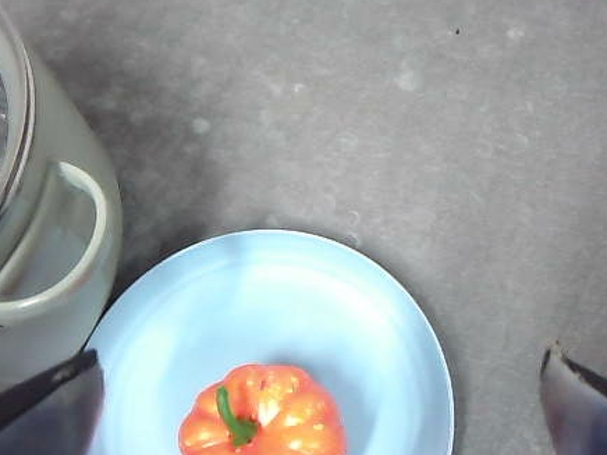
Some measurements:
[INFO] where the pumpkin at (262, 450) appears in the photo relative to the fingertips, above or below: below
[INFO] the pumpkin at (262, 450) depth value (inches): 11.2
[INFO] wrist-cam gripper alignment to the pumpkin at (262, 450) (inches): left by 1.1 and down by 4.6
